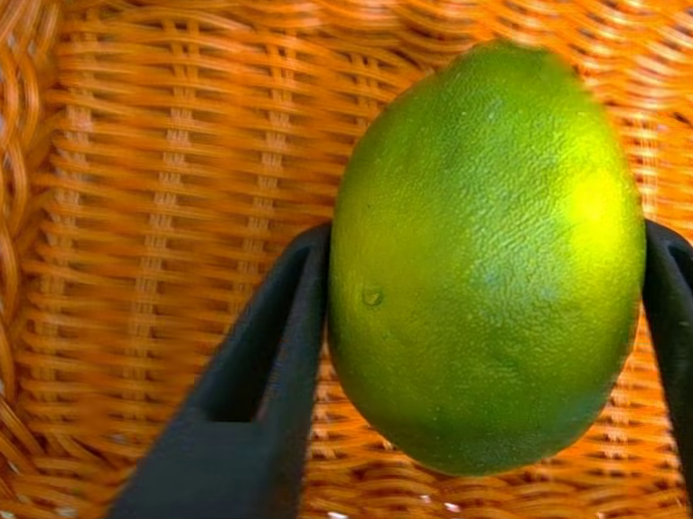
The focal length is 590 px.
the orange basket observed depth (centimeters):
15.4
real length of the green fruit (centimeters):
8.1
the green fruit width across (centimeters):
5.7
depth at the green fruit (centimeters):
9.3
